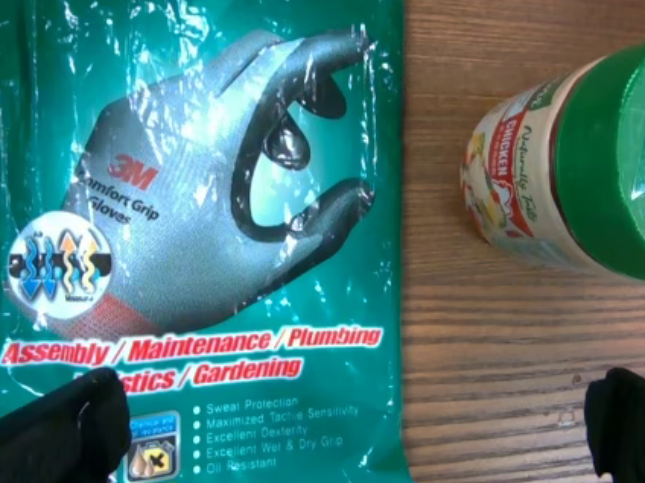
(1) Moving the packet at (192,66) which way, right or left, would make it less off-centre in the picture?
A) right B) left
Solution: A)
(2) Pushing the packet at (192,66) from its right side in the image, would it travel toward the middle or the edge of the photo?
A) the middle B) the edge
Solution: B)
